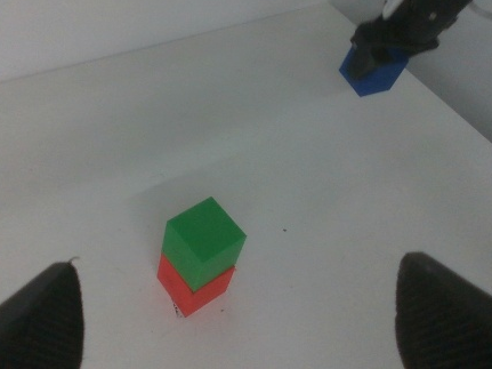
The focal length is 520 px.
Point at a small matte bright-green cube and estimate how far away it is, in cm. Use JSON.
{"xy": [204, 238], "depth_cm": 42.8}
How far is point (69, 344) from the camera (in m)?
0.11
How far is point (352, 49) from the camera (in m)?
0.59
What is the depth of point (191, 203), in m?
0.58
